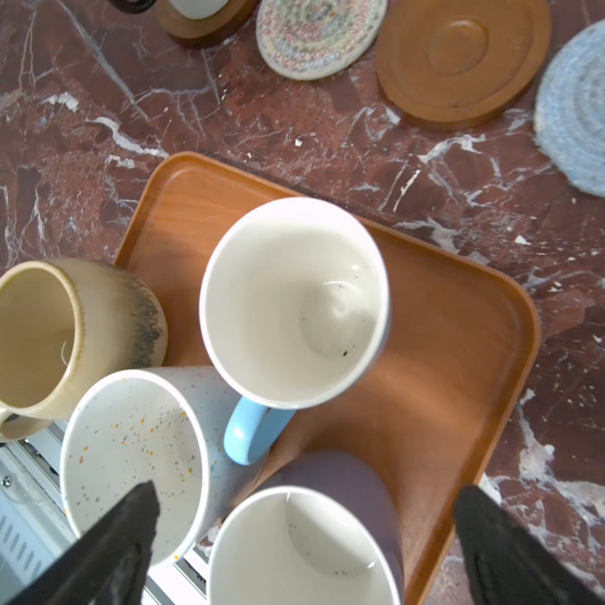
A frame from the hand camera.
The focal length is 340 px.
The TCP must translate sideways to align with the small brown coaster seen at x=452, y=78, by 0.106 metres to the right.
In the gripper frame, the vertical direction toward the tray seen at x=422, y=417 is down.
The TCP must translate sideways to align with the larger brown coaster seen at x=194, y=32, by 0.089 metres to the left.
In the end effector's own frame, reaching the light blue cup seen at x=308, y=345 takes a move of 0.008 metres to the right, 0.043 metres down and 0.138 metres forward.
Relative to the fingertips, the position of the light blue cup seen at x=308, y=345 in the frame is higher.
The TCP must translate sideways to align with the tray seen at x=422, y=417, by 0.079 metres to the right.
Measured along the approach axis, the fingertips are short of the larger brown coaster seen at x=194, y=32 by 0.307 metres.
